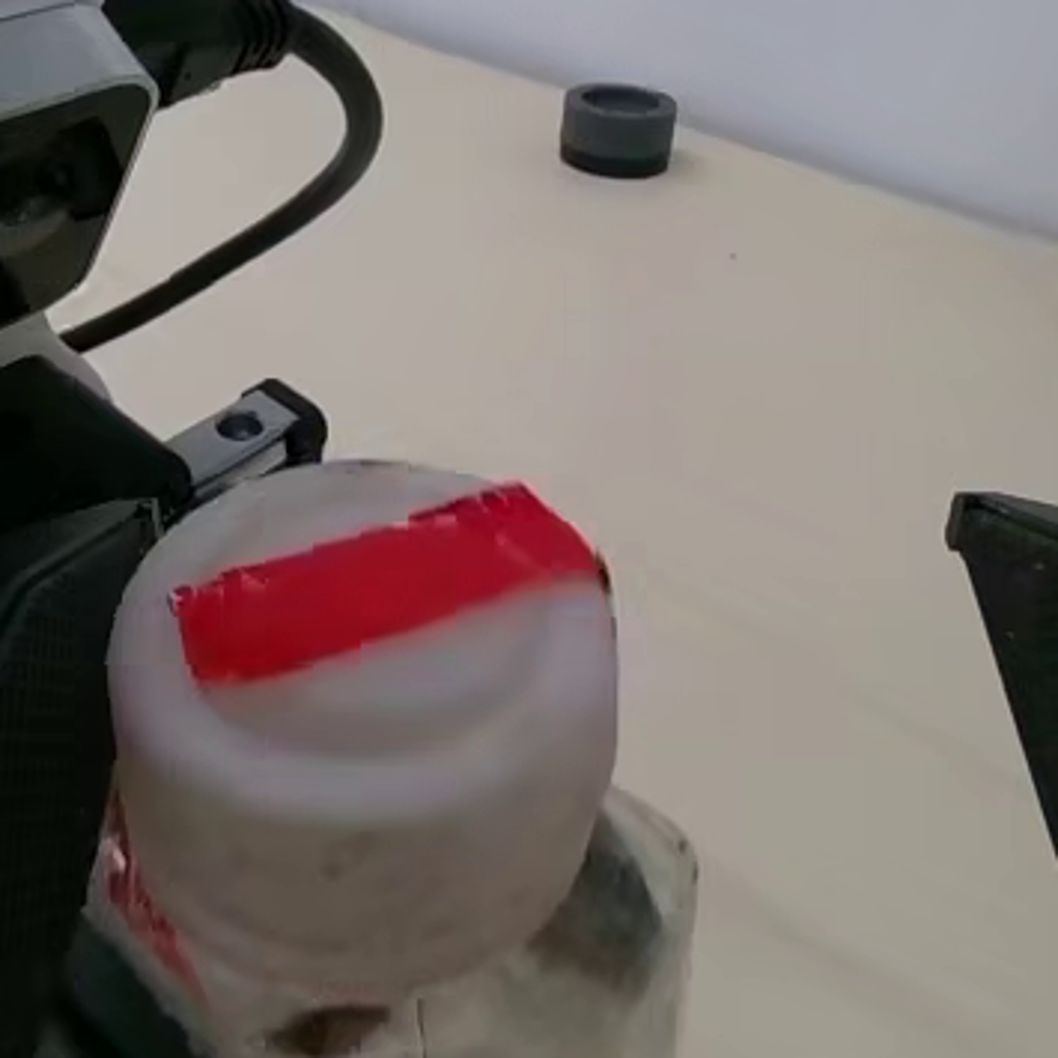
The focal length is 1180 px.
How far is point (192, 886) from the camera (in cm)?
8.9
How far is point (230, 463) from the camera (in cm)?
16.6
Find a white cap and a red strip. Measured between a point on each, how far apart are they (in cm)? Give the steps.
White cap: pixel (368, 821), depth ≈ 8.3 cm
Red strip: pixel (260, 621), depth ≈ 8.8 cm
Gap across the image ≈ 1.6 cm
Depth gap = 8.8 − 8.3 = 0.5 cm
Straight-line distance = √(gap across the image² + depth gap²) = √(1.6² + 0.5²) = 1.7 cm
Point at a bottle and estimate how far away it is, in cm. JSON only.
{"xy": [379, 880], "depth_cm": 8.5}
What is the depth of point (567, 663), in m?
0.091
